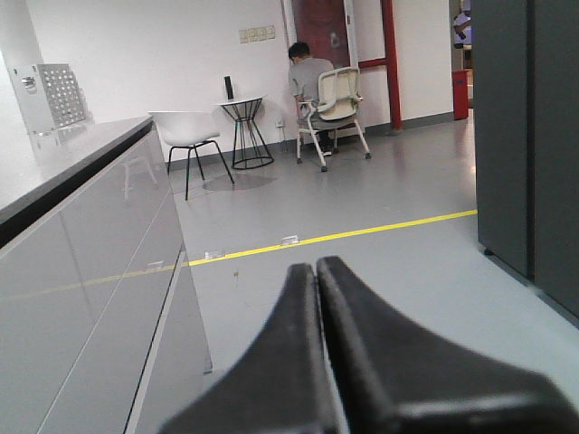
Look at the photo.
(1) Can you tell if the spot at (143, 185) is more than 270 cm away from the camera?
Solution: no
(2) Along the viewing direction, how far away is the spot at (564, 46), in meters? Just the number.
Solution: 1.364
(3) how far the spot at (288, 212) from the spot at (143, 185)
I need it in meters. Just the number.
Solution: 2.042
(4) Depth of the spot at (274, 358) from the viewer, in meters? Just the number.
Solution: 0.068
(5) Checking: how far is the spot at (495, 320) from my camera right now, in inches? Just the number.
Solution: 65.5
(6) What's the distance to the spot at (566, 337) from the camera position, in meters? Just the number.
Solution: 1.518
